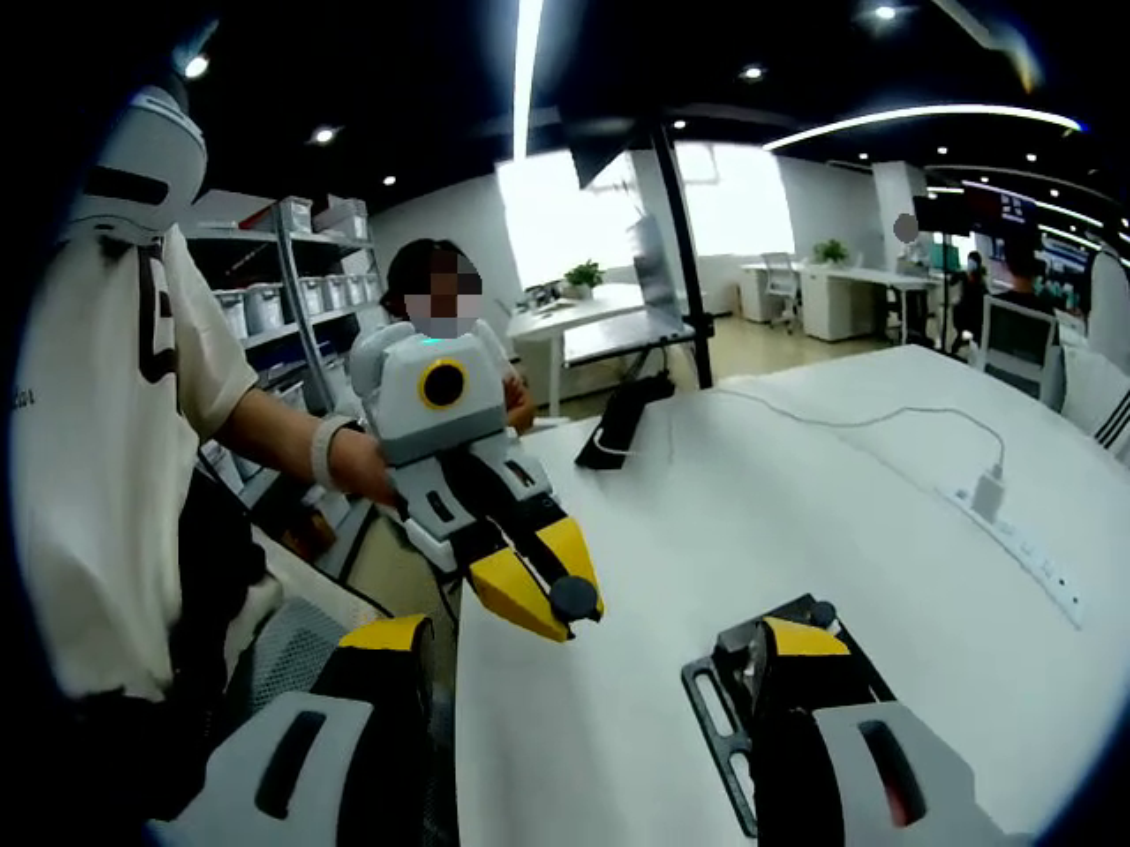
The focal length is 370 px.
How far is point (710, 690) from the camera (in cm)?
22.0
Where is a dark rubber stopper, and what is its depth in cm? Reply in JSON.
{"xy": [571, 595], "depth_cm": 13.4}
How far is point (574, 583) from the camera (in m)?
0.138
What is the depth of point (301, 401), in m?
1.425
